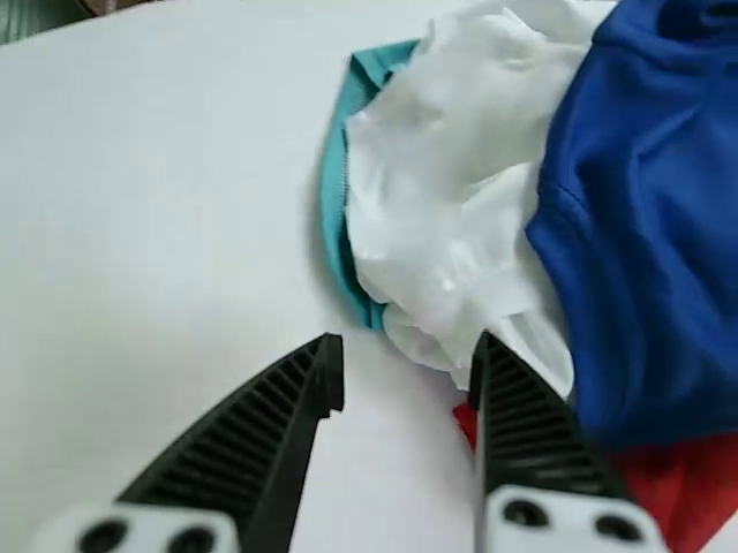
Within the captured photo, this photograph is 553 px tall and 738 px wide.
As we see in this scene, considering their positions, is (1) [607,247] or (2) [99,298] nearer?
(1) [607,247]

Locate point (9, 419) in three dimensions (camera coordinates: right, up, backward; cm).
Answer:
(-19.8, -7.9, -28.6)

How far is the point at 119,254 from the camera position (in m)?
0.309

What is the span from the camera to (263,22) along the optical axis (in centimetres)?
35.4

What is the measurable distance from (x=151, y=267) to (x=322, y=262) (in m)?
0.101

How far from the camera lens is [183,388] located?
0.277 metres

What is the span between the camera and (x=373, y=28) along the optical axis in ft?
1.112

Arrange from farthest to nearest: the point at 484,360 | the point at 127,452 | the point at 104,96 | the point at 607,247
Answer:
the point at 104,96 > the point at 127,452 > the point at 607,247 > the point at 484,360

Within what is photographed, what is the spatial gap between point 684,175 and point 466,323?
0.323 ft

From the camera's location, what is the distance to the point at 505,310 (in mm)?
205

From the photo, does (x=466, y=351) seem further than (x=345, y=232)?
No

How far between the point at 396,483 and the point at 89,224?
0.237 metres

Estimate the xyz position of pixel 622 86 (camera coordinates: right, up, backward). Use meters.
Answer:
(0.102, 0.076, -0.210)

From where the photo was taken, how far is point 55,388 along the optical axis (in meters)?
0.288

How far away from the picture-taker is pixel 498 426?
0.313 ft

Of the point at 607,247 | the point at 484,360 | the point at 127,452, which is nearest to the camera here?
the point at 484,360

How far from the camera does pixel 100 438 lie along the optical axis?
275mm

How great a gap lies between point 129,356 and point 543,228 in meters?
0.225

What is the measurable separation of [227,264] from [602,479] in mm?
248

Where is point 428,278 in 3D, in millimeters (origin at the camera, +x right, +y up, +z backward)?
(25, -1, -222)

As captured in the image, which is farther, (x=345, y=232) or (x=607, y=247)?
(x=345, y=232)

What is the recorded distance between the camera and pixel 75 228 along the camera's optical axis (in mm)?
320

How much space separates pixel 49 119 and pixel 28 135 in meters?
0.017
